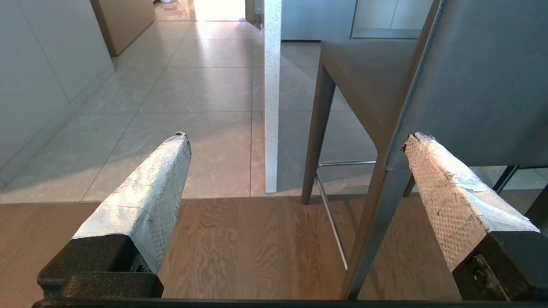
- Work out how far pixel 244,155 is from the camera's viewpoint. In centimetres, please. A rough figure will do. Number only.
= 121
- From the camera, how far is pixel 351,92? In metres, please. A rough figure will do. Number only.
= 0.47
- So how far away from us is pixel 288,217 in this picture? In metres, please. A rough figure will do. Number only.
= 0.96
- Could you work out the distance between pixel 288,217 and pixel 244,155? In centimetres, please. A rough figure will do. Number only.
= 37
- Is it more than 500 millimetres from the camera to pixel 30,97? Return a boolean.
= True
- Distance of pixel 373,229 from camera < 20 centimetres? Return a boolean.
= False
